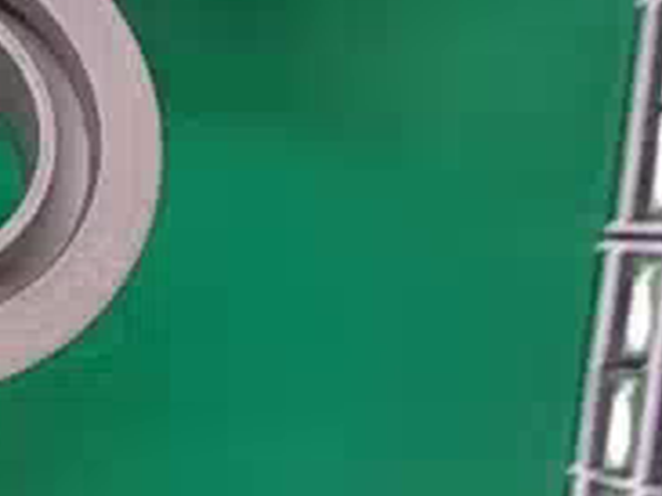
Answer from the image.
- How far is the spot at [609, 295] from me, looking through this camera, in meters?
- approximately 0.548 meters
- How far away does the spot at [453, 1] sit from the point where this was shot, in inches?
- approximately 18.2 inches
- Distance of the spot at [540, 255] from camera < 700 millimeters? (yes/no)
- yes
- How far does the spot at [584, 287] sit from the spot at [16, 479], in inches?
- approximately 15.5 inches
